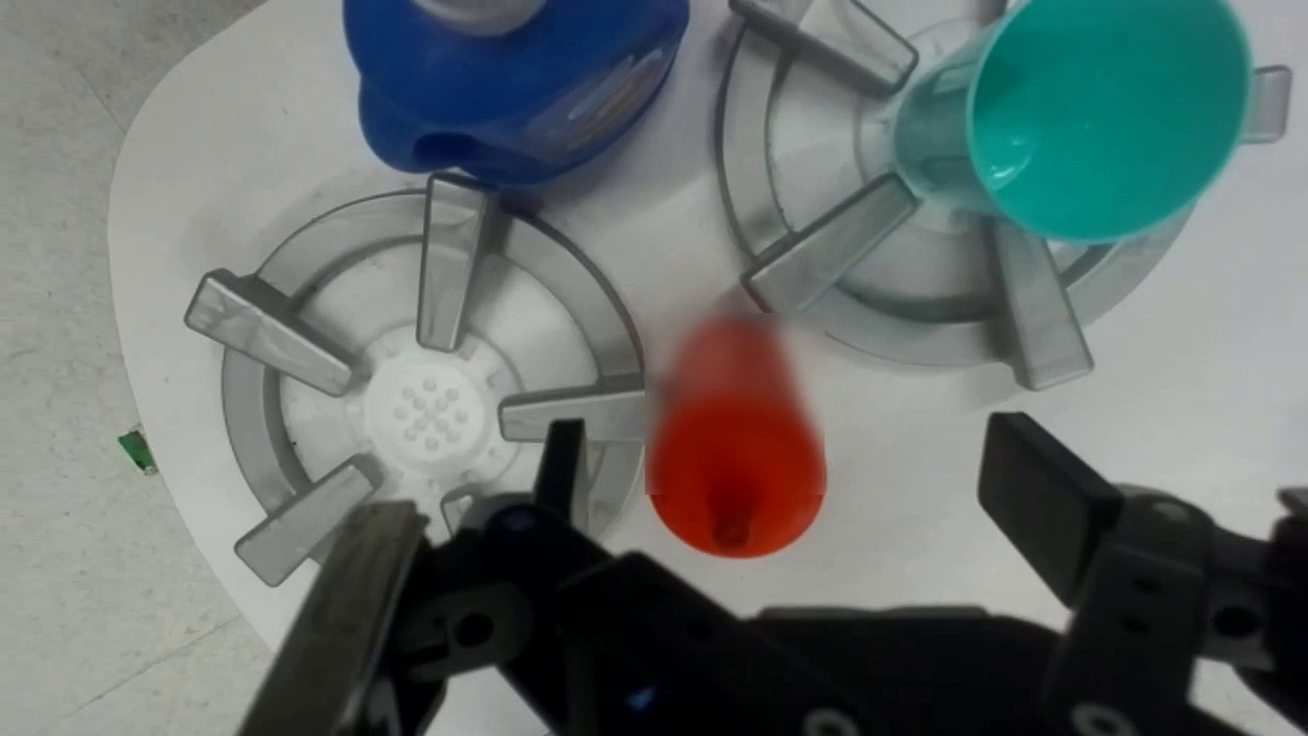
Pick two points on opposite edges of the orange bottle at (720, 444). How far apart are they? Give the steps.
Physical size ≈ 3.2 cm
Edges: (648, 474), (805, 410)
Apparent size = √((805 − 648)² + (474 − 410)²) = 170 px
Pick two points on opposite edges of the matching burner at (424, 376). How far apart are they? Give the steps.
Physical size ≈ 13.1 cm
Edges: (226, 420), (635, 331)
Apparent size = √((635 − 226)² + (420 − 331)²) = 419 px
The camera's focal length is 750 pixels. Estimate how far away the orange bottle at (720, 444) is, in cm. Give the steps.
Distance = focal length × physical size / apparent size = 750 × 3.2 / 170 = 14.1 cm
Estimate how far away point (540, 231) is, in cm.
21.3
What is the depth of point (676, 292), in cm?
22.3
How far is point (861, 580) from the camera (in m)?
0.240
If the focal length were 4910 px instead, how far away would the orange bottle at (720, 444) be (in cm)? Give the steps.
Distance = focal length × physical size / apparent size = 4910 × 3.2 / 170 = 92.4 cm
